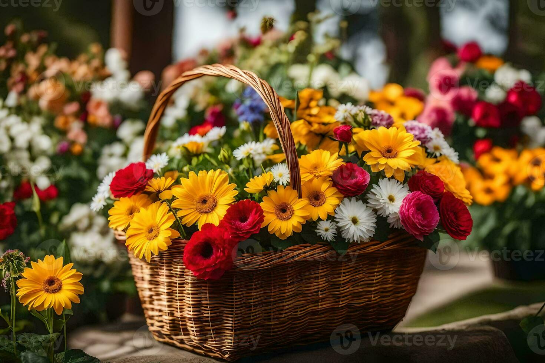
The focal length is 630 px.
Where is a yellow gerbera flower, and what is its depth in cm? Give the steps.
Location: (49, 285)
Endpoints: (17, 289), (81, 283)
Apparent size = sqrt((81 - 17)^2 + (289 - 283)^2) = 64 px
Real size: about 7.3 cm
Distance = focal length * real size / apparent size = 630 * 7.3 / 64 = 71.9 cm
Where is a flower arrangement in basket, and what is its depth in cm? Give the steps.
Location: (281, 216)
Endpoints: (121, 235), (467, 192)
Apparent size = sqrt((467 - 121)^2 + (235 - 192)^2) = 349 px
Real size: about 44.2 cm
Distance = focal length * real size / apparent size = 630 * 44.2 / 349 = 79.8 cm
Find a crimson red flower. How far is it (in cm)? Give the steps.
Location: (209, 252)
Endpoints: (199, 278), (220, 225)
Apparent size = sqrt((220 - 199)^2 + (278 - 225)^2) = 57 px
Real size: about 6.6 cm
Distance = focal length * real size / apparent size = 630 * 6.6 / 57 = 72.9 cm
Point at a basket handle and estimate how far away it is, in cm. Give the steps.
Location: (242, 78)
Endpoints: (163, 90), (290, 129)
Apparent size = sqrt((290 - 163)^2 + (129 - 90)^2) = 133 px
Real size: about 17.1 cm
Distance = focal length * real size / apparent size = 630 * 17.1 / 133 = 81.0 cm
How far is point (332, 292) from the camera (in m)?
0.814
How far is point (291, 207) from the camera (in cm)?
76.4
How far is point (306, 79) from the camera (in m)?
1.171
